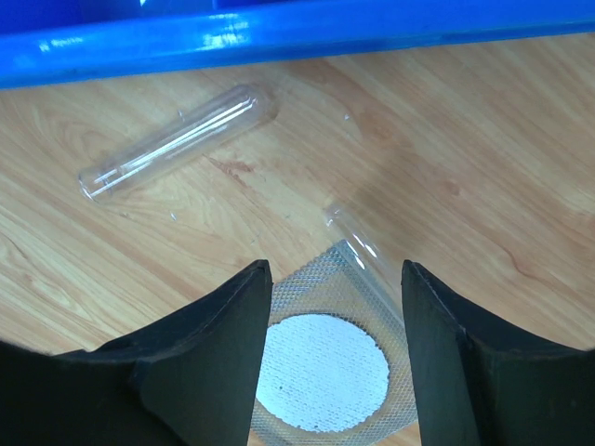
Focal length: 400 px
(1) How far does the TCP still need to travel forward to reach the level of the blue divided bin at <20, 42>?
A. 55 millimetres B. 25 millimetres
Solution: B
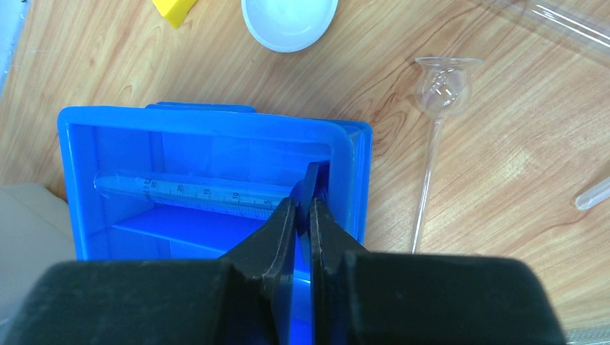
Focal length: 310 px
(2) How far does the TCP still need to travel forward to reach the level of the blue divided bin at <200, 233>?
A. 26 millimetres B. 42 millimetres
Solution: A
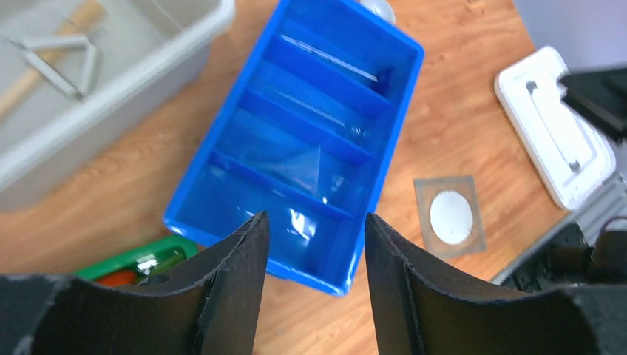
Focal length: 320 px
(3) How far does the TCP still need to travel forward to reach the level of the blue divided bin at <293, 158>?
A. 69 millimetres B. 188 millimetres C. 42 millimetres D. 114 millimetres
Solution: B
